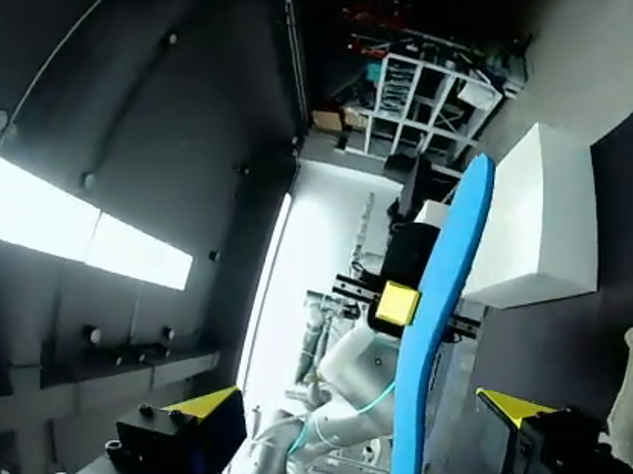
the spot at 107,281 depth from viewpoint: 2.564 metres
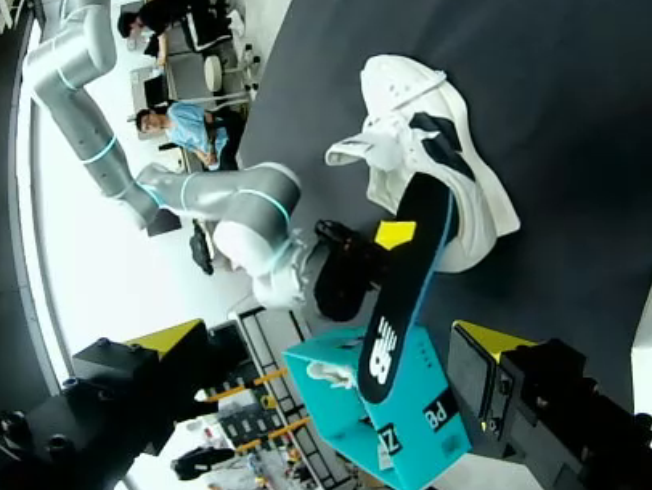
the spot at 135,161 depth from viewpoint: 3.176 metres
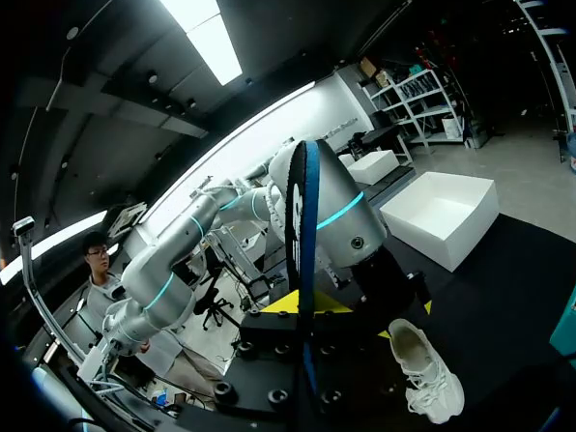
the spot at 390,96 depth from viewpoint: 3.738 metres
